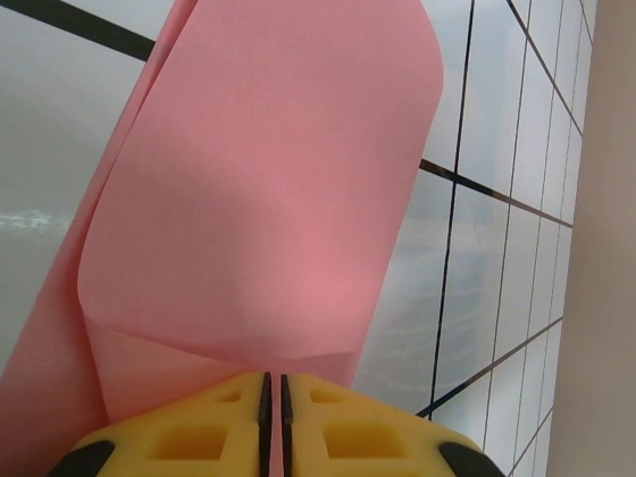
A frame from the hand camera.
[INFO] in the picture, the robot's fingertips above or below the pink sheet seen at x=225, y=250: below
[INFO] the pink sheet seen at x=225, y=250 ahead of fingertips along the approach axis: 1.1 centimetres
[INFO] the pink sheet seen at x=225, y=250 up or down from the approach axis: up
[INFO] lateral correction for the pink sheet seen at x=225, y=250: left
